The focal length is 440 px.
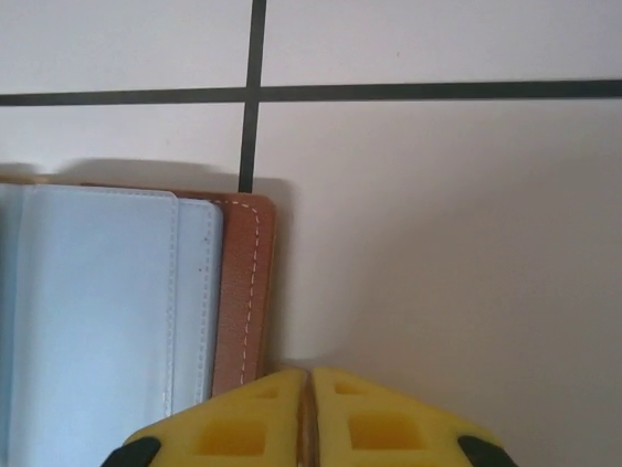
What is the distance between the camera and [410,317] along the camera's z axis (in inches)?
3.91

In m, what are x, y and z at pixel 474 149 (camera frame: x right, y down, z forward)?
(0.035, -0.018, 0.095)

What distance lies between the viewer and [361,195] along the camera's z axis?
10.2cm

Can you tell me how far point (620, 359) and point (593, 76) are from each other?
0.06 meters

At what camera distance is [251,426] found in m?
0.07

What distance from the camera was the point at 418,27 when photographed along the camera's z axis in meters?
0.10

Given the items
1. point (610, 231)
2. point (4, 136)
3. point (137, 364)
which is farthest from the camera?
point (4, 136)

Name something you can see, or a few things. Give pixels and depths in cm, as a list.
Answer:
- light blue stitched pocket (99, 326): 11.2 cm

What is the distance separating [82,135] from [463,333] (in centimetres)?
11.7

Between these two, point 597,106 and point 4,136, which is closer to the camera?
point 597,106

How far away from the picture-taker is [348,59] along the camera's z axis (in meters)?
0.10

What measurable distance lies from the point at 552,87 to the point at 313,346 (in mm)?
77

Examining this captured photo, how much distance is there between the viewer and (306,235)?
106 millimetres

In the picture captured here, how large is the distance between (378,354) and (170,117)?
0.269 ft

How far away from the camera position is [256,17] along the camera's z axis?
11.0 cm

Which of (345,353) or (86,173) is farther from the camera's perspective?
(86,173)

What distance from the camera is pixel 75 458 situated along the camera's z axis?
116mm

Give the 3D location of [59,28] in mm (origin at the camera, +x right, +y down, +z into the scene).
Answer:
(-77, -63, 129)
